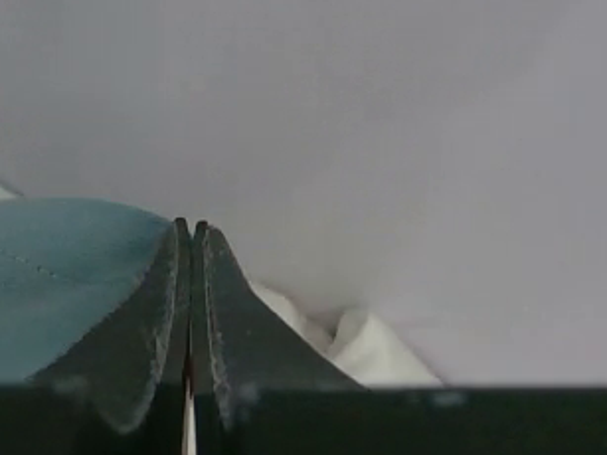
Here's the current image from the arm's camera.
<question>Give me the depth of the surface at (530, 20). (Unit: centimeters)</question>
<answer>roughly 16.6 cm</answer>
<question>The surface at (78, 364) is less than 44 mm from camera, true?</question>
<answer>no</answer>
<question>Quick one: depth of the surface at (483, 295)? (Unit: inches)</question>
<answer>roughly 10.7 in</answer>
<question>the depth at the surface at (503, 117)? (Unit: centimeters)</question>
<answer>roughly 19.5 cm</answer>
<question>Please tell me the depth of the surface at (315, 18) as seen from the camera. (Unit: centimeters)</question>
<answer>roughly 18.1 cm</answer>
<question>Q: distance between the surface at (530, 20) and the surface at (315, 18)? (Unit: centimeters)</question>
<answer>roughly 4.8 cm</answer>
